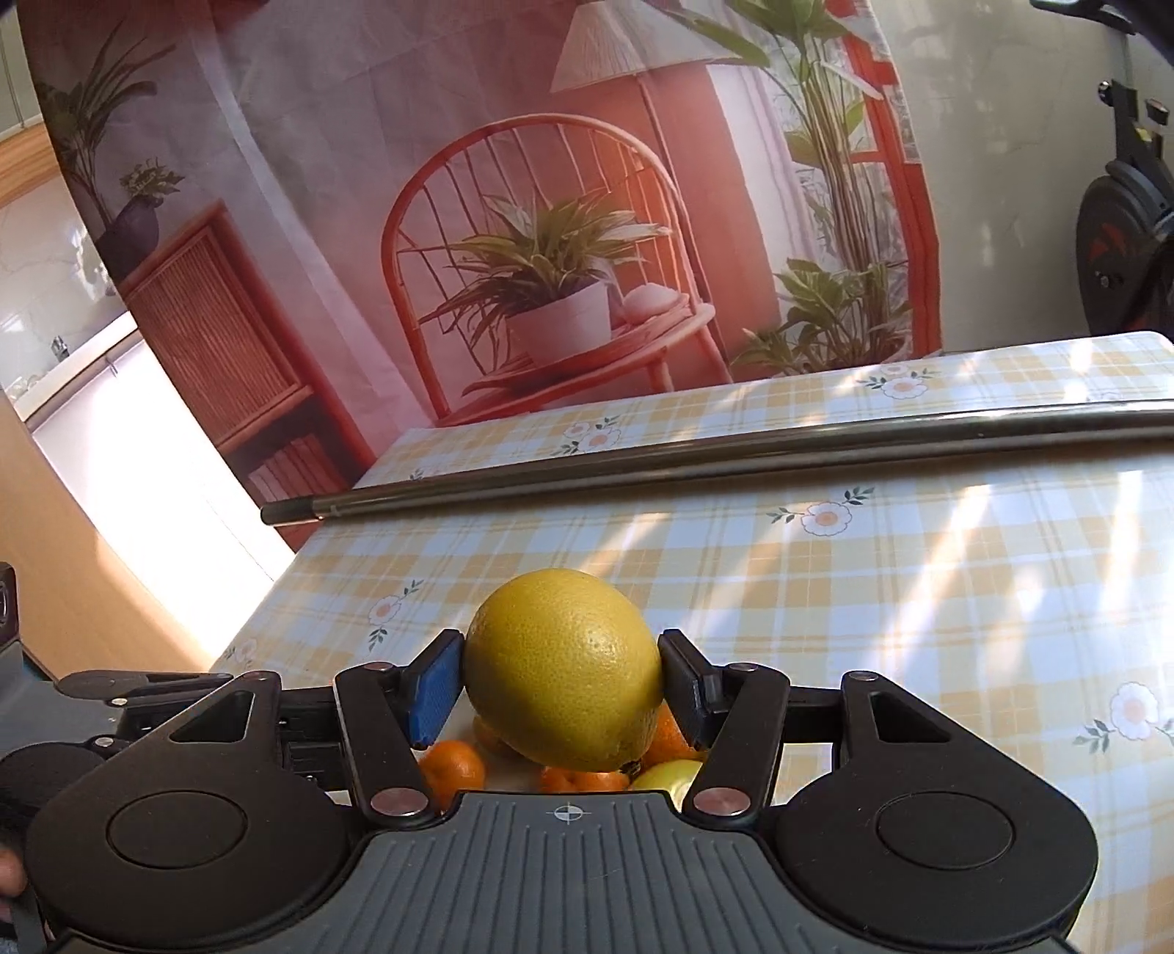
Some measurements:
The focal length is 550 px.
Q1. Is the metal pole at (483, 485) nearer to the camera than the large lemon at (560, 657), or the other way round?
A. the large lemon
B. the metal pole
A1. A.

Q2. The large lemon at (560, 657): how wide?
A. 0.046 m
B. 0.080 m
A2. A.

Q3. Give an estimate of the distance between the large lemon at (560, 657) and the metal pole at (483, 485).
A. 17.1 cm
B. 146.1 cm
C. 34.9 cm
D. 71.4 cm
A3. C.

